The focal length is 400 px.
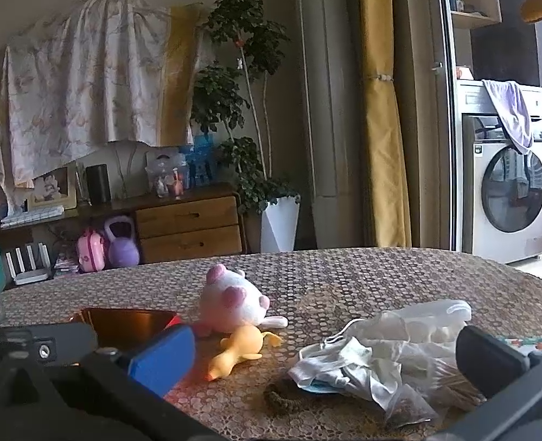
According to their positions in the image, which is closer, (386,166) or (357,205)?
(386,166)

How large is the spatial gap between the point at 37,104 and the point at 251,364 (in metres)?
2.053

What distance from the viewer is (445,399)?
352 mm

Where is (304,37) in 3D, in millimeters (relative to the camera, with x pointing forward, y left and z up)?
(1882, -143, 919)

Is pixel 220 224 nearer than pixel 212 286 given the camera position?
No

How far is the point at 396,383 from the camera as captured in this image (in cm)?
40.6

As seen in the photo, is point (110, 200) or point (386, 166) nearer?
point (386, 166)

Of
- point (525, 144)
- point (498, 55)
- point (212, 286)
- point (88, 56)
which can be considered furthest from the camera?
point (498, 55)

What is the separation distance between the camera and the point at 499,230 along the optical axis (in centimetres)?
187.1

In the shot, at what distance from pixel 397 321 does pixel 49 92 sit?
7.078 feet

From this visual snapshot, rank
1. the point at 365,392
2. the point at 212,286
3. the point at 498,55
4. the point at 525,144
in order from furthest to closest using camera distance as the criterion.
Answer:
the point at 498,55, the point at 525,144, the point at 212,286, the point at 365,392

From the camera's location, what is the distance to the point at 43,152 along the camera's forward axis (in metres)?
1.942

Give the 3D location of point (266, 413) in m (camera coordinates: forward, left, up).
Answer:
(0.401, 0.010, -0.206)

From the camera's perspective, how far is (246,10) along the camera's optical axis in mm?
1758

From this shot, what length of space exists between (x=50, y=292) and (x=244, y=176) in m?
1.365

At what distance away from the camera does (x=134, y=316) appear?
21.90 inches

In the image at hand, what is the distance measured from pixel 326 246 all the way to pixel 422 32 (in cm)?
119.8

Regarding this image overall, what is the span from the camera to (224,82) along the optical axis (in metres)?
1.933

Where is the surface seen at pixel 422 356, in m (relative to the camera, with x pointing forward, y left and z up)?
(0.419, -0.169, -0.155)

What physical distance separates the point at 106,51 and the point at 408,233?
5.952 feet

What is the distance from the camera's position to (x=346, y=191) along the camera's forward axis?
1.978m

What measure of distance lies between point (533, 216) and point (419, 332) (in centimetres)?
192.7

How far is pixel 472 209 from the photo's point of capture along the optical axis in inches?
71.52
